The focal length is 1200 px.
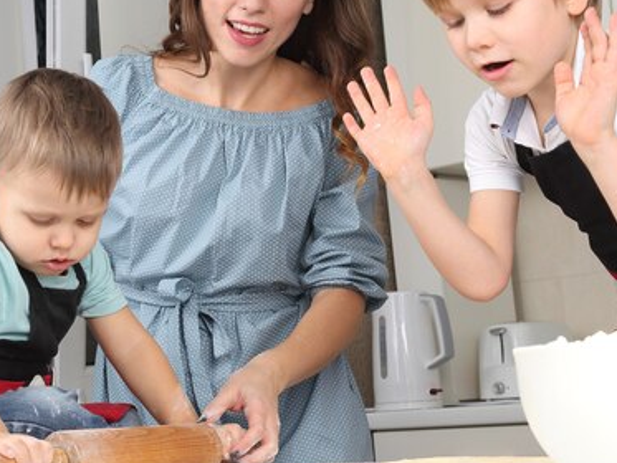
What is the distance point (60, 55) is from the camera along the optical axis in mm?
2465

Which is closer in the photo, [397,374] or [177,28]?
[177,28]

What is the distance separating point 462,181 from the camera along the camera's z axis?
9.85ft

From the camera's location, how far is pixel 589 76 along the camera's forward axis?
3.31 ft

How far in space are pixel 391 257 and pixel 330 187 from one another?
1.30 meters

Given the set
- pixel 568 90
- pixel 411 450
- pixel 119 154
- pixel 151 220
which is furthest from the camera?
pixel 411 450

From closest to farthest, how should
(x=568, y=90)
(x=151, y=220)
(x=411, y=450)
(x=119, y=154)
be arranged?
(x=568, y=90) → (x=119, y=154) → (x=151, y=220) → (x=411, y=450)

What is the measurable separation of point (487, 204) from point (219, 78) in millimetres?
561

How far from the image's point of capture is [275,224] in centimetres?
168

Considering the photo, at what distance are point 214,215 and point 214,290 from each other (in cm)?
11

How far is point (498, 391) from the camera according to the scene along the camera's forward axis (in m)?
2.87

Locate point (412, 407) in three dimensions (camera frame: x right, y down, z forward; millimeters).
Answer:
(232, 392, 2685)

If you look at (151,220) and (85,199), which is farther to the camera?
(151,220)

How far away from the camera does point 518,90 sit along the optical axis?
49.2 inches

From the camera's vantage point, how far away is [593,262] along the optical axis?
114 inches

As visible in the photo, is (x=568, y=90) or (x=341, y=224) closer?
(x=568, y=90)

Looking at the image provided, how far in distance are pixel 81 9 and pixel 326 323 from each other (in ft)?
3.79

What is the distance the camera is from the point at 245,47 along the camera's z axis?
165 cm

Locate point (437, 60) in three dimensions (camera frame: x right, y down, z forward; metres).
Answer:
(0.31, -0.41, 2.86)

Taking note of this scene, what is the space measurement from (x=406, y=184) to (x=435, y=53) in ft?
5.72

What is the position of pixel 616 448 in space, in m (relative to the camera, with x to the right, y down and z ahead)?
(0.17, 0.12, 0.68)

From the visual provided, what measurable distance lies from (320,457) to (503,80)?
65 cm

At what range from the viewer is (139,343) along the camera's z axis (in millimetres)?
1353
